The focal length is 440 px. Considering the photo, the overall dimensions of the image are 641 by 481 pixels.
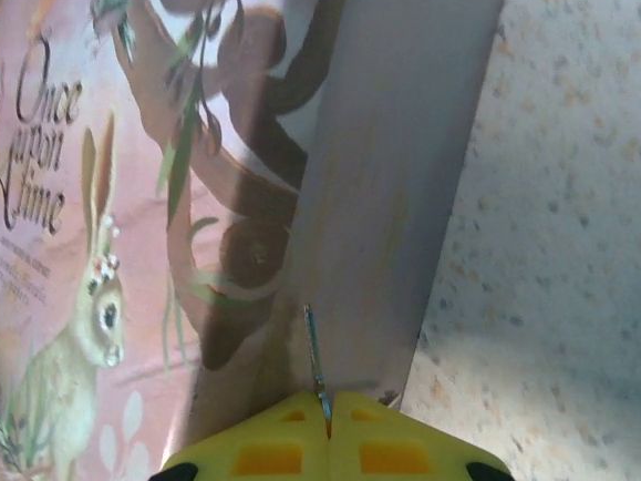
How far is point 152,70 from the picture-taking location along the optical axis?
0.085 m

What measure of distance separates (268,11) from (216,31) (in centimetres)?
1.2

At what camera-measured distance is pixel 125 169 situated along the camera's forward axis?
87 mm

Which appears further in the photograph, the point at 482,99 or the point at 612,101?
the point at 482,99

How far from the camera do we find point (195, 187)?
0.075 m

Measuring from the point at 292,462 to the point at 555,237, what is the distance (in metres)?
0.088

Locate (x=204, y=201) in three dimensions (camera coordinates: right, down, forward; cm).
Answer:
(-2.0, -0.7, 7.3)

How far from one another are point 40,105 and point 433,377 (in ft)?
0.453

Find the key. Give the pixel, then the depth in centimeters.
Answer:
(313, 356), 8.4 centimeters

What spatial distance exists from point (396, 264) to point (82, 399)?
0.075 meters

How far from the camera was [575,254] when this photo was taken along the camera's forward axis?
111 mm

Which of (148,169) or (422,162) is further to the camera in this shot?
(422,162)

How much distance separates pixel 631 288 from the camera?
102 mm

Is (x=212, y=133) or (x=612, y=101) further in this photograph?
(x=612, y=101)

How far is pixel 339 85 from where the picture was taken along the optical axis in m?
0.075

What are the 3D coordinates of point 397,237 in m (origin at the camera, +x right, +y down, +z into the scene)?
(0.019, -0.001, 0.105)

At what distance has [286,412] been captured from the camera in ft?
0.260

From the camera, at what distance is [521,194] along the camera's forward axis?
12.1 cm
